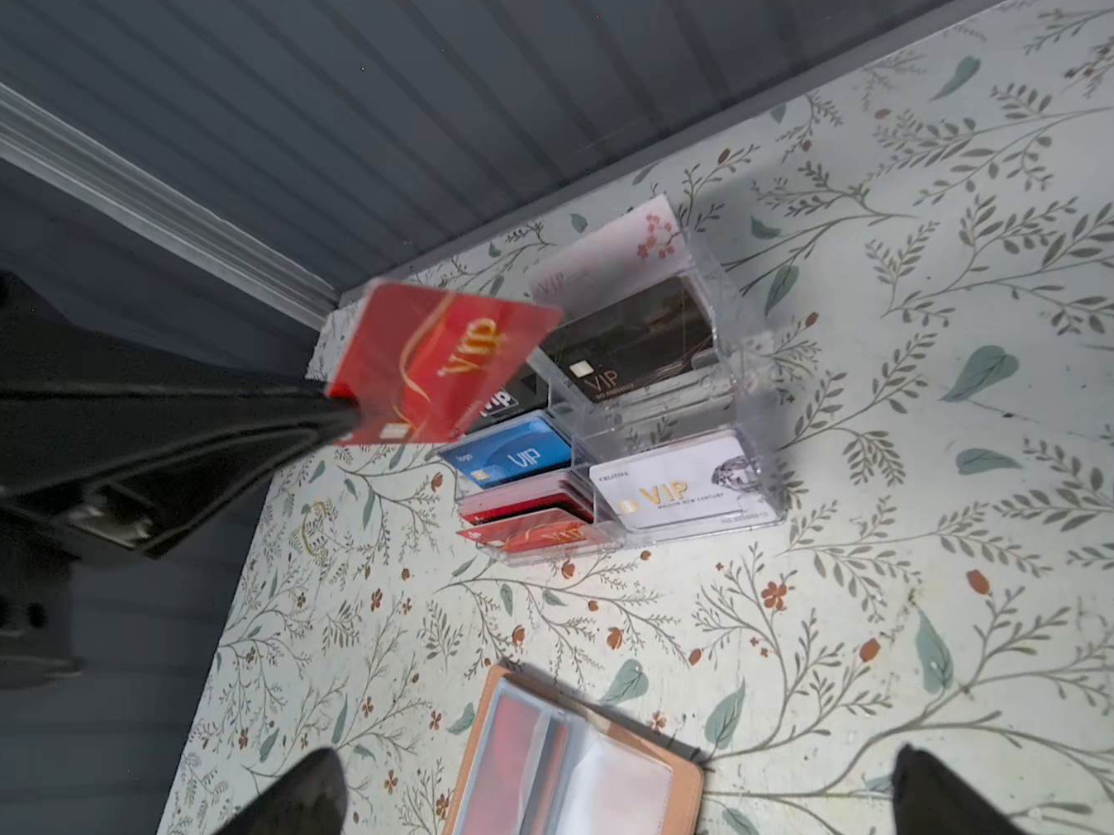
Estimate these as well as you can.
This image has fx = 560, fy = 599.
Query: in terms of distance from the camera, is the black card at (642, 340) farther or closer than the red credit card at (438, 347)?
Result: farther
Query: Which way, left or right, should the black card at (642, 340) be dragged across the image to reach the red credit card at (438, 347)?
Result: left
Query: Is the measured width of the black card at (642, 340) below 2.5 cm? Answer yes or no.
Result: no
